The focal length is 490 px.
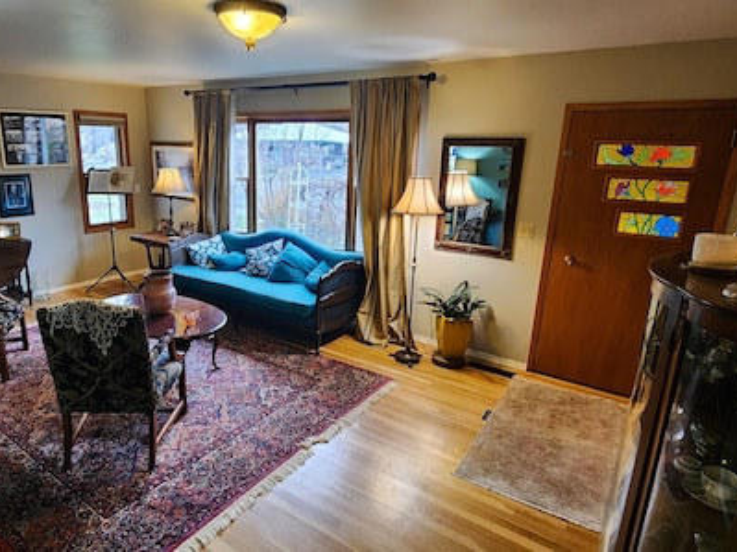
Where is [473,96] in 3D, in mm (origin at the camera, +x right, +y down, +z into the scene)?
(778, -1377, 3899)

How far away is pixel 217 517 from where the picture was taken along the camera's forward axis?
2.23m

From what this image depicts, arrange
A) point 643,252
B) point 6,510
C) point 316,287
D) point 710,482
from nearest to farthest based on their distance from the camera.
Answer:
point 710,482
point 6,510
point 643,252
point 316,287

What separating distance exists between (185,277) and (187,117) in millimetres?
2070

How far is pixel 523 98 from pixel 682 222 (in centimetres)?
133

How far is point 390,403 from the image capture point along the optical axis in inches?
136

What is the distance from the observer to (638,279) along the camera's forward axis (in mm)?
3607

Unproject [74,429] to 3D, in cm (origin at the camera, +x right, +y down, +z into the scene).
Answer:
(-180, 94, 278)

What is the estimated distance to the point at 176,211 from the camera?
5.88 meters

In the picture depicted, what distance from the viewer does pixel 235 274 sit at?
4.73m

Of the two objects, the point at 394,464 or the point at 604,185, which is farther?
the point at 604,185

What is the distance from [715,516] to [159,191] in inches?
209

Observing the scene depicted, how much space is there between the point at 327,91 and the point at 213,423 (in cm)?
312

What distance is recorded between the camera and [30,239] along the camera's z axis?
192 inches

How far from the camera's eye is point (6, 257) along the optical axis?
433cm

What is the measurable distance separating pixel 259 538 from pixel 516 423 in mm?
1854

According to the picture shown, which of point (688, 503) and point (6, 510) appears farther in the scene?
point (6, 510)

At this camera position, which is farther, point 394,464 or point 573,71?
point 573,71

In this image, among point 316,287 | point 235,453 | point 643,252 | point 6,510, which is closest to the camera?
point 6,510

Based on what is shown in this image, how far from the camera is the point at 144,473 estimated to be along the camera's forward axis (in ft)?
8.05

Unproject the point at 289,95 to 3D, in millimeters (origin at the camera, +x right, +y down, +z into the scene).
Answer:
(-805, -1783, 4751)

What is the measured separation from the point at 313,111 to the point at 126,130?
264cm

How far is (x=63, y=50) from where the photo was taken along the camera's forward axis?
133 inches
